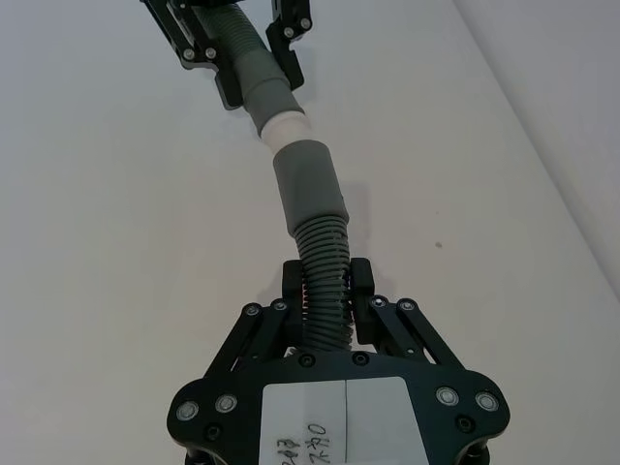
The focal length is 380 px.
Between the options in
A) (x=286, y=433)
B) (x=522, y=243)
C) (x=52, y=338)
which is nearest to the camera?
(x=286, y=433)

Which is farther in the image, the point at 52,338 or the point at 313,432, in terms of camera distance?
the point at 52,338

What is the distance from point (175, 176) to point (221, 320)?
0.107 meters

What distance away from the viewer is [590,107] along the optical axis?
0.330 metres

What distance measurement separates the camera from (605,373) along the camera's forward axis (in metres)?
0.276

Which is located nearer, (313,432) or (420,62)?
(313,432)

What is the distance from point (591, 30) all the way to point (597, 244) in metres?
0.180

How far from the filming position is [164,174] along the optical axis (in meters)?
0.269

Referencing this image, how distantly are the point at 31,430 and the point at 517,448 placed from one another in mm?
288

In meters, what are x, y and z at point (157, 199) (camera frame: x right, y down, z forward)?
(-0.106, -0.023, 0.262)

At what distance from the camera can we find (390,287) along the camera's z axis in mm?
271

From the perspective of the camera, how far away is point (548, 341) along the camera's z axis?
0.277 m

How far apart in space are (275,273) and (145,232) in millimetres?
90

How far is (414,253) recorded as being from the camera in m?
0.284

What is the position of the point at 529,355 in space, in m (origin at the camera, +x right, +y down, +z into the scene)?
(0.156, 0.088, 0.270)

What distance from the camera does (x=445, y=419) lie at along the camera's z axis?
0.324 feet

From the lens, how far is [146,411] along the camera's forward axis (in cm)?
21.4

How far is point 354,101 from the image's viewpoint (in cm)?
32.3

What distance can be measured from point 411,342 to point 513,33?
14.40 inches

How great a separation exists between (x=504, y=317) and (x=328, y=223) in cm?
18.5

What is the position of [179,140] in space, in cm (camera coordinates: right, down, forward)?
(-9.7, -6.8, 28.0)

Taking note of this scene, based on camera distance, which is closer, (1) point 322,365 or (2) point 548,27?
(1) point 322,365

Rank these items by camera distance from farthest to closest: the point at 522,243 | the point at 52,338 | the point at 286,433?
1. the point at 522,243
2. the point at 52,338
3. the point at 286,433
